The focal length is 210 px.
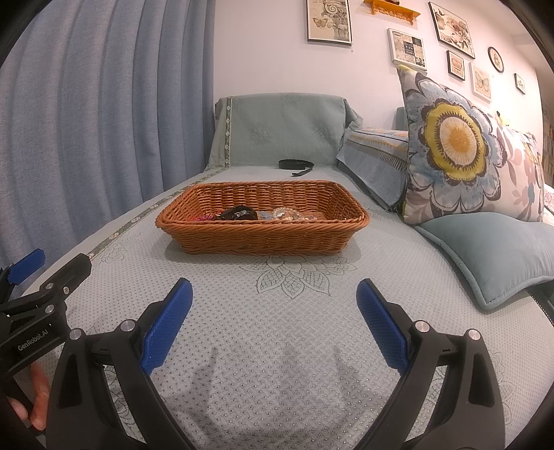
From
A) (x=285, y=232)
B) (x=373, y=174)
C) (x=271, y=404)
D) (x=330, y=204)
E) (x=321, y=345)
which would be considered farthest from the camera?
(x=373, y=174)

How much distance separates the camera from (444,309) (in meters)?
0.188

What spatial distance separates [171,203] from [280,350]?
270 millimetres

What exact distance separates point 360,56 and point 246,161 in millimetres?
1091

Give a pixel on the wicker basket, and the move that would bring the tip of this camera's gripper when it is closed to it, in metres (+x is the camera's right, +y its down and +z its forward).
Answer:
(261, 233), offset (-0.018, -0.027, 0.121)

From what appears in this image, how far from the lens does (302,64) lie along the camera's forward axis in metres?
1.106

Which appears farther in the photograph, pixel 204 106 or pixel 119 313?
pixel 204 106

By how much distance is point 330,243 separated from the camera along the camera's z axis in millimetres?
277

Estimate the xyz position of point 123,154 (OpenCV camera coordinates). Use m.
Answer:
(-0.532, -0.248, 0.577)

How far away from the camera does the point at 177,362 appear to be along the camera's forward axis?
0.461 feet

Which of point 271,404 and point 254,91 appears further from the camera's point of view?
point 254,91

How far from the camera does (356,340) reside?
16.5 cm

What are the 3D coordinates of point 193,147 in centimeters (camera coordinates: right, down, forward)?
(-47.0, -44.5, 110.1)

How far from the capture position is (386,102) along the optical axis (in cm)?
114.3

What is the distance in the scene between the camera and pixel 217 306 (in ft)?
0.678

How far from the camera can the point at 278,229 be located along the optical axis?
24.5 centimetres

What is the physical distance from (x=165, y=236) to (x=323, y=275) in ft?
0.913

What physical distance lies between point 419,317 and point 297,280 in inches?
6.07
